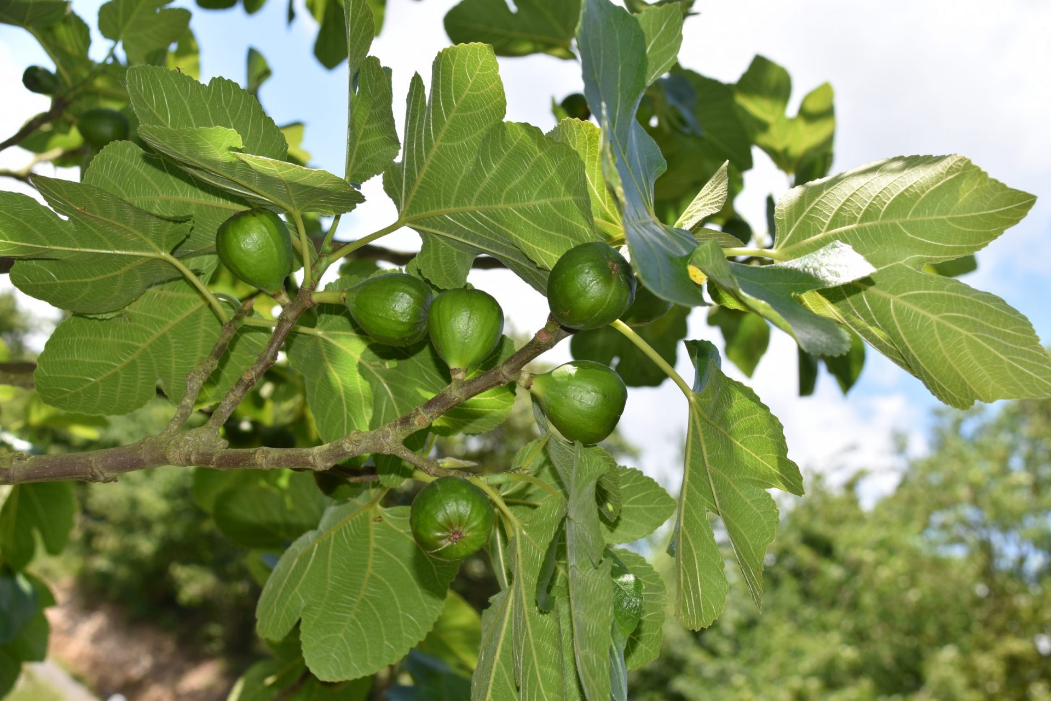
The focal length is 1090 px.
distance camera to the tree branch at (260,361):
529 mm.
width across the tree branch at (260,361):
9 mm.
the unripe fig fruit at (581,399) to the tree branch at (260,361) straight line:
160 mm.
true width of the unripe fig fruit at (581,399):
37 mm.
